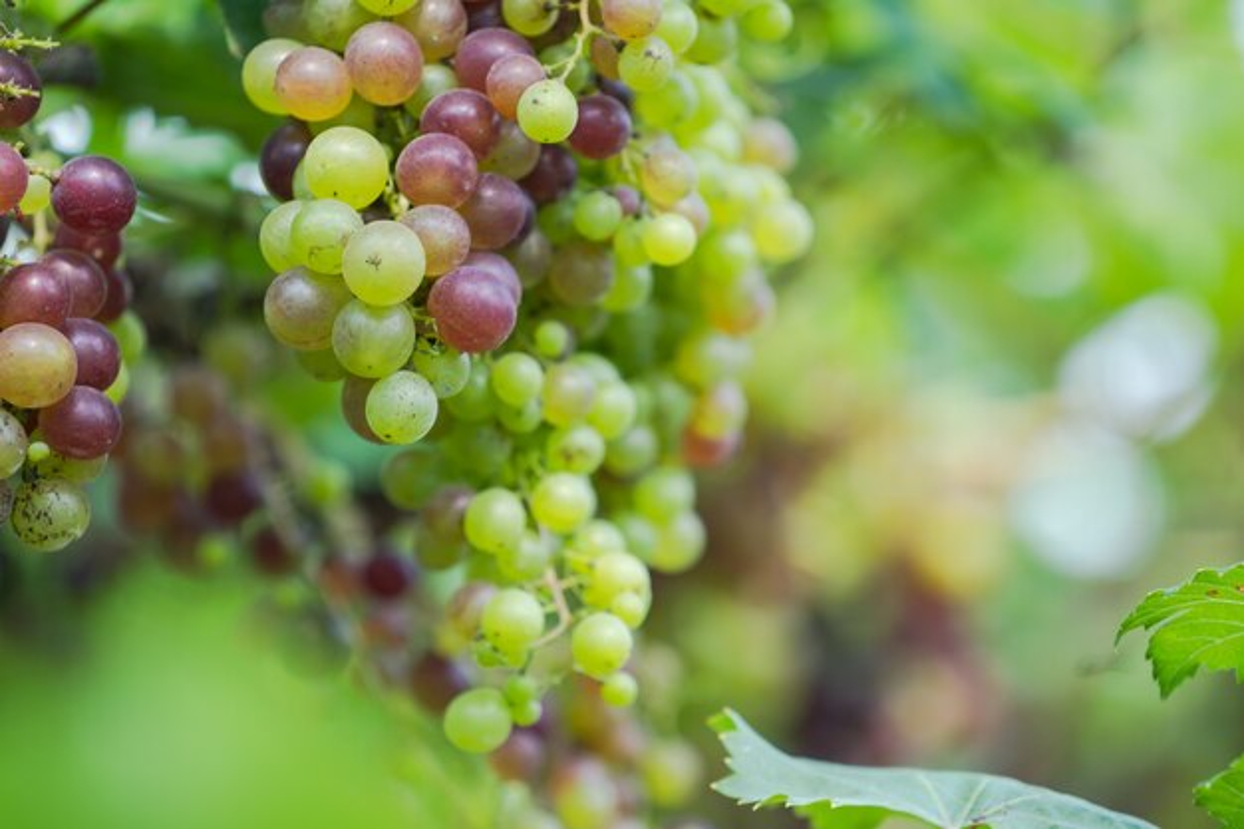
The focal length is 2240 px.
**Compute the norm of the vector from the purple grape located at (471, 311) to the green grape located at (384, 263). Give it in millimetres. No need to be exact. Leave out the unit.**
20

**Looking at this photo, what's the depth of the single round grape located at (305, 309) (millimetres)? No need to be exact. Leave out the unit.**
429

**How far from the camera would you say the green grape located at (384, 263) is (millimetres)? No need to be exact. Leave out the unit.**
414

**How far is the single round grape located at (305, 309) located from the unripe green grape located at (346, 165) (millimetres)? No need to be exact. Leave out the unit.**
29

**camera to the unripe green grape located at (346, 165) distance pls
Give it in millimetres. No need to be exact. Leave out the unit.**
426

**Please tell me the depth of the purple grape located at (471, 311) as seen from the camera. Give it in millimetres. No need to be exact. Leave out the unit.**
423

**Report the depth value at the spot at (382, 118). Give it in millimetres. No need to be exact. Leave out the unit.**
454

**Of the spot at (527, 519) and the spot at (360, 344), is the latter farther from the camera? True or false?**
False.

